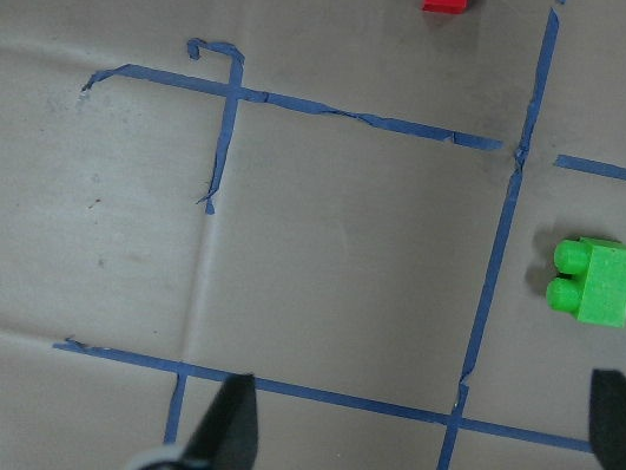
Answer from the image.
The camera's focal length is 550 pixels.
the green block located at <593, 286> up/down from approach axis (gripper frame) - 5 centimeters down.
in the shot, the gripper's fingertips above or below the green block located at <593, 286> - Below.
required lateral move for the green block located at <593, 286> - Right.
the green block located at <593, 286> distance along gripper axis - 26 centimeters.
